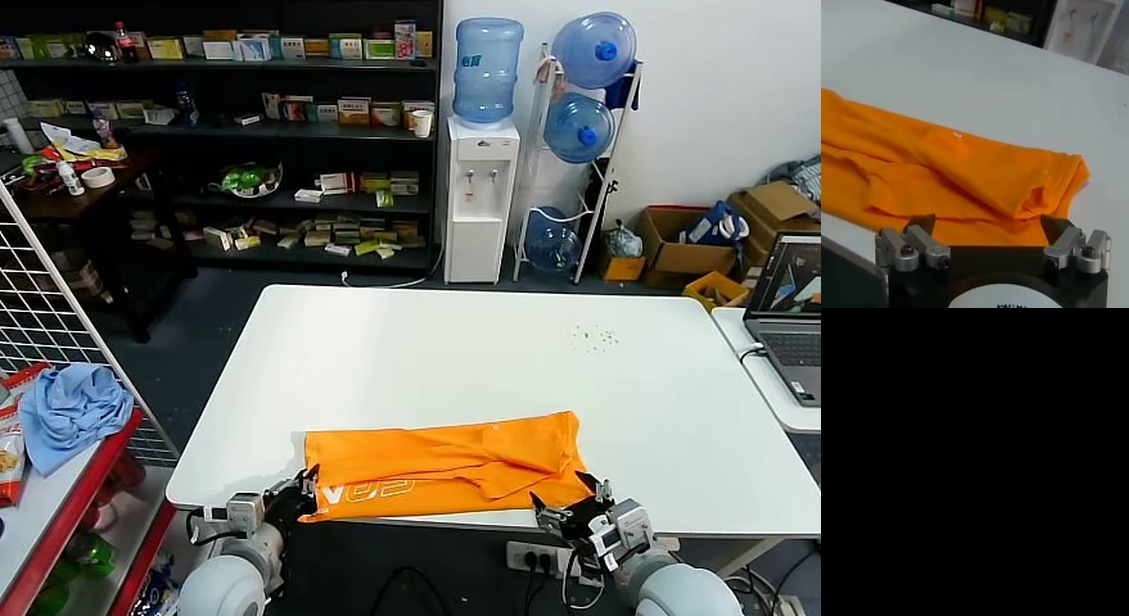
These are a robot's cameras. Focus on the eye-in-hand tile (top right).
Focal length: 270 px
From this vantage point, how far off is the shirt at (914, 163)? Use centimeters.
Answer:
It's about 32.1 centimeters away.
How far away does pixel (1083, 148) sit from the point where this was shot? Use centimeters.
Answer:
Close to 38.8 centimeters.
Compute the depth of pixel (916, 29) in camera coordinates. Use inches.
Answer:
It's 24.6 inches away.
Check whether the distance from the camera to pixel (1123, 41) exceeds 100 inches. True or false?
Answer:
False
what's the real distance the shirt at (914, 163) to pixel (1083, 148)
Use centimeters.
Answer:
About 23.6 centimeters, straight-line.
